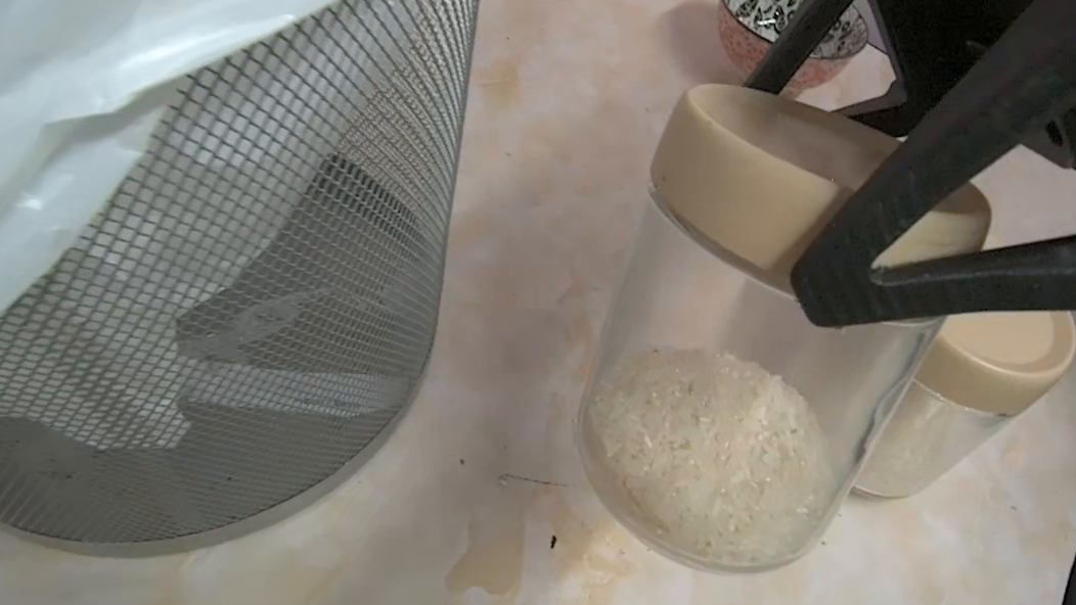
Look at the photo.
Is the width of the rice @ (707,437) above 200 mm? Return a boolean. False
What depth would a depth sensor at the camera report for the rice @ (707,437)? [millimeters] Reply in plain English. The rice @ (707,437) has a depth from the camera of 166 mm.
need distance the rice @ (707,437) to the lid @ (1000,356)
[millimeters] Reply in plain English. Between the rice @ (707,437) and the lid @ (1000,356), the distance is 155 mm.
How much distance separates the camera from the lid @ (1000,356)? [millimeters] Reply in plain English. Along the camera's viewing axis, the lid @ (1000,356) is 255 mm out.
